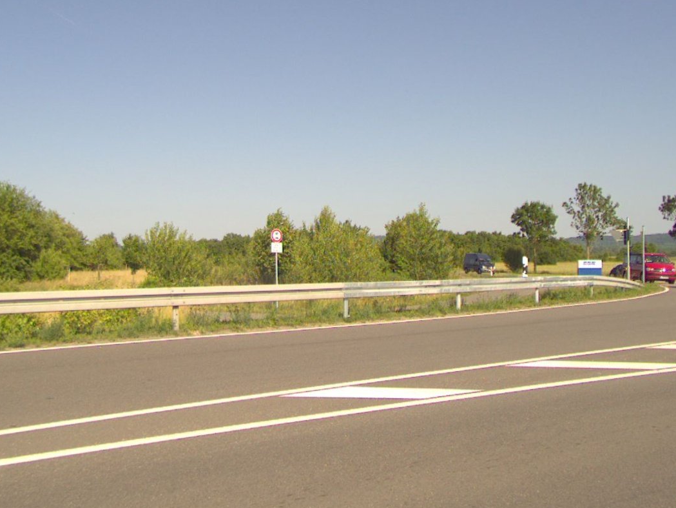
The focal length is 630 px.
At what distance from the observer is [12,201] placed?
5739 centimetres

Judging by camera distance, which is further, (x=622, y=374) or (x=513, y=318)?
(x=513, y=318)

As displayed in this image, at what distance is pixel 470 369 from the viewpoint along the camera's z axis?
26.1ft

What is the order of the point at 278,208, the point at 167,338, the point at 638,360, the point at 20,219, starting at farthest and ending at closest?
the point at 20,219 → the point at 278,208 → the point at 167,338 → the point at 638,360

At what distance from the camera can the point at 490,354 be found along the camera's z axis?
901 cm

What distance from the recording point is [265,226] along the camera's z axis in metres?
34.4

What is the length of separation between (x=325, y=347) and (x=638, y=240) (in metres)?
33.4

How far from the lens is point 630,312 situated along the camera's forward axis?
15869 mm

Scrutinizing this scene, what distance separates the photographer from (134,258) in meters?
45.4

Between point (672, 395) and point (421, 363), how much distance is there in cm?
268

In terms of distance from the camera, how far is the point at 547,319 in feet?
46.1

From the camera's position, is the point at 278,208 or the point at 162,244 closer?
the point at 278,208

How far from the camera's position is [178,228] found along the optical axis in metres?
39.6

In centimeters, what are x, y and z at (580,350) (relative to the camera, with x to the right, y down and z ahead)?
(345, 133, 963)

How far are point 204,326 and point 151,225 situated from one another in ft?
104

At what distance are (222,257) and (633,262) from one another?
2781 centimetres

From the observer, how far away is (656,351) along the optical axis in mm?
9847

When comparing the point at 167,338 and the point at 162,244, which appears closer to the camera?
the point at 167,338

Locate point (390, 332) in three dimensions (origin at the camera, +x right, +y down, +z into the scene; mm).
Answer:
(858, 1260, 10900)

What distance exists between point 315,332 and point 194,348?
2.65m

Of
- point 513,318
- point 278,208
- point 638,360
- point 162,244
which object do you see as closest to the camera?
point 638,360

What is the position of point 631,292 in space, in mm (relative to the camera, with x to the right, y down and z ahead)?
(10056, 1251, 23415)

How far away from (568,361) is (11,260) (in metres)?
57.9
